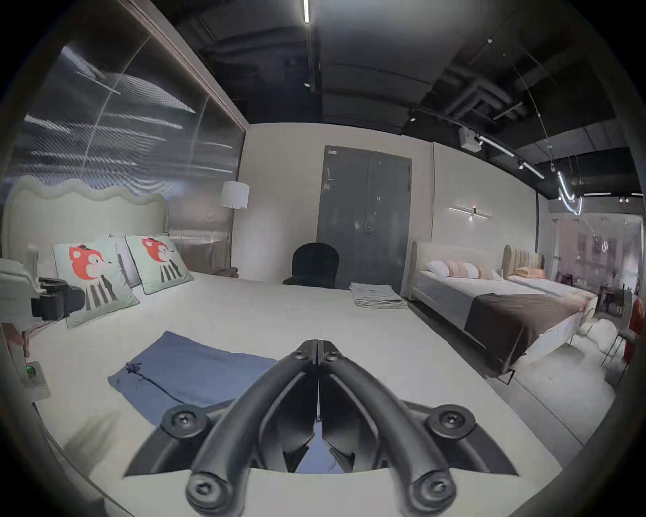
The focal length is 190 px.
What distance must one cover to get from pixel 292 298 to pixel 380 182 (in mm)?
2434

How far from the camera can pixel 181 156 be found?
1.40 m

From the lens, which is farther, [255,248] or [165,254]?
[255,248]

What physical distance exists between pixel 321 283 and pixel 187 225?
5.164 ft

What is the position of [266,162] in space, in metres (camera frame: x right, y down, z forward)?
(-0.893, -1.522, 2.686)

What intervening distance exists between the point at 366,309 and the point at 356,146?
2663 millimetres

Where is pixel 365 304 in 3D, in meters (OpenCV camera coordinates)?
(0.236, 0.247, 1.017)

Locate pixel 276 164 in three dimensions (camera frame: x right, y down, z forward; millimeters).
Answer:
(-721, -1484, 2691)

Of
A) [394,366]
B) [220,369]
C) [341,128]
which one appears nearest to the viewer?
[220,369]

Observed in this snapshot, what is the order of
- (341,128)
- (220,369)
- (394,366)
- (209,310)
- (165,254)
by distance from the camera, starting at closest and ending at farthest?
(220,369) → (394,366) → (209,310) → (165,254) → (341,128)

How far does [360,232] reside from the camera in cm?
283.4

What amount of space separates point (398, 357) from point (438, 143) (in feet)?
11.92

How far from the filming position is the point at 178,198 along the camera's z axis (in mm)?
1513

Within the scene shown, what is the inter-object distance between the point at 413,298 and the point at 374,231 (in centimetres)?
121.0

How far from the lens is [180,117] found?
3.882 ft

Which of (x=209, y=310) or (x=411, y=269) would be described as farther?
(x=411, y=269)

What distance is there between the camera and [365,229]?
9.283ft

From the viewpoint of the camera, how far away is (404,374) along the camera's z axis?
457 millimetres

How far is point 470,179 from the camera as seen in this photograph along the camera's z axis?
266.3 centimetres

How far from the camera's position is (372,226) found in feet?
9.27

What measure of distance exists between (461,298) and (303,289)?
1.55 metres

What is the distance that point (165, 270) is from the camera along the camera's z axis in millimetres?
903

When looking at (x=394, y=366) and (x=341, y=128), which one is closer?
(x=394, y=366)
